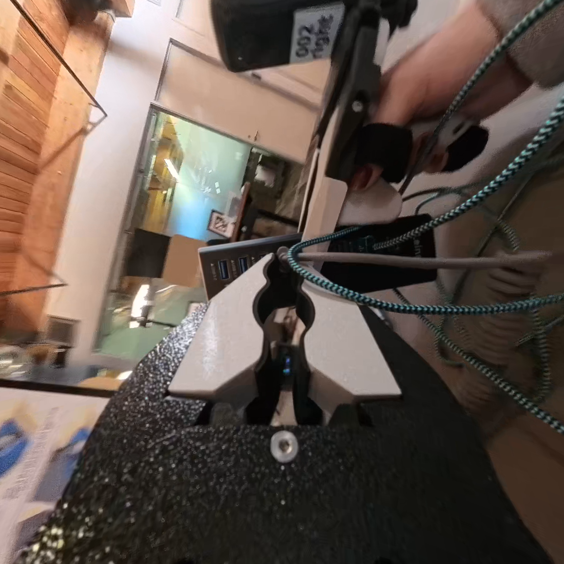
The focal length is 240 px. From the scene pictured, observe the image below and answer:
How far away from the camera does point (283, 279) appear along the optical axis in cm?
15.1

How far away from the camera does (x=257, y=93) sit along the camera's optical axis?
3750 mm

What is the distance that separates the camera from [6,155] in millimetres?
2626

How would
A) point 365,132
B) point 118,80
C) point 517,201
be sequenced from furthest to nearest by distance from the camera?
1. point 118,80
2. point 517,201
3. point 365,132

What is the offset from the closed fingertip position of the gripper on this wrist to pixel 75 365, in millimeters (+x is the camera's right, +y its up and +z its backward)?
(-2989, -1222, -3265)

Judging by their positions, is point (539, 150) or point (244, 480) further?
point (539, 150)

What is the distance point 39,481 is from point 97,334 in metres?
3.940

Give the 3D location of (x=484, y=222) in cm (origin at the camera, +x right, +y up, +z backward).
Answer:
(14.4, 4.2, -16.9)

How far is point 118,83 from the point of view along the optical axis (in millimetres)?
3260

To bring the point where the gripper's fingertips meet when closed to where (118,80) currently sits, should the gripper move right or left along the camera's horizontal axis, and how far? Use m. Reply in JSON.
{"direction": "left", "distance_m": 2.247}

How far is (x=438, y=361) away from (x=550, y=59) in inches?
6.99

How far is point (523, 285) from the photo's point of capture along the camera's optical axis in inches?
5.02

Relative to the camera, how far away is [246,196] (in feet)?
5.447

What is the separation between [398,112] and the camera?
5.13 inches

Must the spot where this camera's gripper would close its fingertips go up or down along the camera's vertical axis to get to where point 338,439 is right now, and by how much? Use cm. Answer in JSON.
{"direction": "down", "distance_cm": 4.9}

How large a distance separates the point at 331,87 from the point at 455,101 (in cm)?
6.9

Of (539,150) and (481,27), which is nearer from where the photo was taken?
(481,27)

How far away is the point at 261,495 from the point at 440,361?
0.589 ft

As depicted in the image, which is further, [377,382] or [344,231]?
[344,231]

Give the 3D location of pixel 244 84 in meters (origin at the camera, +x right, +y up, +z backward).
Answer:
(-0.584, 3.080, -3.689)

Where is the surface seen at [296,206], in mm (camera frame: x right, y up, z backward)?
(241, 1226, -3851)

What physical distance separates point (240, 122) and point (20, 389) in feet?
14.010

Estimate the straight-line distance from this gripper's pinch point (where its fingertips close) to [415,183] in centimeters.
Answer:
19.4

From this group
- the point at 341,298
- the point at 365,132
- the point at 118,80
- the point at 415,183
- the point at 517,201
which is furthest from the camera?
the point at 118,80

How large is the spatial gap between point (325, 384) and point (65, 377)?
4748mm

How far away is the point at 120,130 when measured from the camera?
331.7 cm

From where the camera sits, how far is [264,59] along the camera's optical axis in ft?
0.538
